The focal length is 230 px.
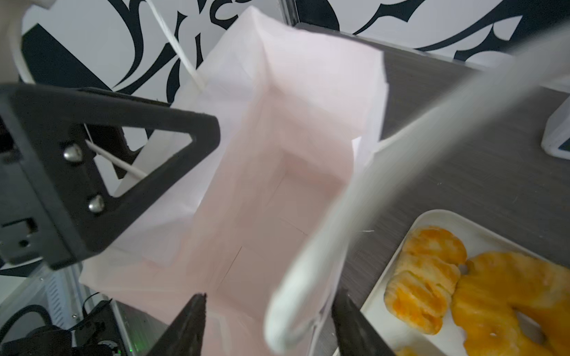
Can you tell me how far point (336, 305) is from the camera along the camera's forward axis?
8.7 centimetres

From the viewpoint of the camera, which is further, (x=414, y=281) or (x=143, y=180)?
(x=414, y=281)

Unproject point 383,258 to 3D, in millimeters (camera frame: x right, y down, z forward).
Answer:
(133, 104, 328)

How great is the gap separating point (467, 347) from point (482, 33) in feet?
1.456

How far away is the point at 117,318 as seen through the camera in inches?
15.49

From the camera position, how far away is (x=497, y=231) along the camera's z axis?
12.18 inches

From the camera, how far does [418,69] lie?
449 millimetres

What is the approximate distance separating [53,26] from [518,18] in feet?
2.388

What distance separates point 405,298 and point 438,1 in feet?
1.502

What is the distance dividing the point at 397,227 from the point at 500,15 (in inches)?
13.79

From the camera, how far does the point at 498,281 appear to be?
0.258 m

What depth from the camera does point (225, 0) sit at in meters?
0.523

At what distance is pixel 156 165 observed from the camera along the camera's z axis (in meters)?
0.130

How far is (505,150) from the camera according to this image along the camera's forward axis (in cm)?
34.9

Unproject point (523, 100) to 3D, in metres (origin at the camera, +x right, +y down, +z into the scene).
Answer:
(0.359, -0.110, 0.373)

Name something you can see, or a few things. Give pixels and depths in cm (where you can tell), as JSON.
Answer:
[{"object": "ring loaf", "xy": [527, 303]}, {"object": "white tray", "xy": [484, 235], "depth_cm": 30.6}, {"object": "blurred white cord handle", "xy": [312, 286]}, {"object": "ridged roll", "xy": [426, 278], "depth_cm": 26.9}]

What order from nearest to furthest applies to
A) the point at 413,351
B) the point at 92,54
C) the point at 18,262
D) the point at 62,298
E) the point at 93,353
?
the point at 413,351, the point at 18,262, the point at 93,353, the point at 92,54, the point at 62,298

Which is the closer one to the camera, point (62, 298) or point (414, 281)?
point (414, 281)
